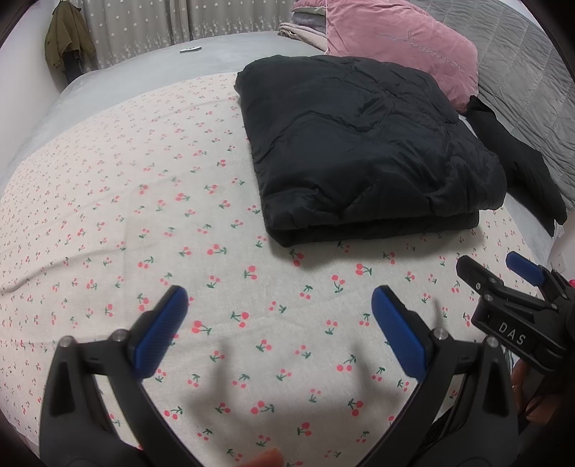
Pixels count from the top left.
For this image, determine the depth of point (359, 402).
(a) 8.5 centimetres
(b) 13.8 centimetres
(b)
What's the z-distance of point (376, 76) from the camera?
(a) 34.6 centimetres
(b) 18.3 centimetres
(b)
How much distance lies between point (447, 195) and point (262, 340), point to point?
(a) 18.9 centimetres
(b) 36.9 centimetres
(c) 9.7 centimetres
(a)
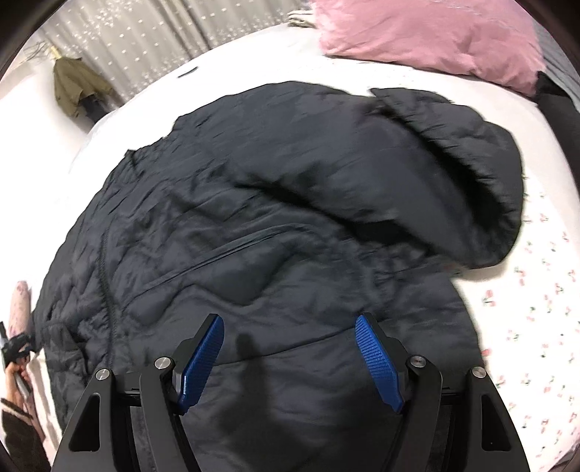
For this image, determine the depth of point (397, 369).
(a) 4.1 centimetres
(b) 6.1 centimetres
(b)
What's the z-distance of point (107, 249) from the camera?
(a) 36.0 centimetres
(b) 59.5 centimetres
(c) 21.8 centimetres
(c)
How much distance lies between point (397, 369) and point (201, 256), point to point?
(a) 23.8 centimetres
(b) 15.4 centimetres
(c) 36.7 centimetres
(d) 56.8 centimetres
(b)
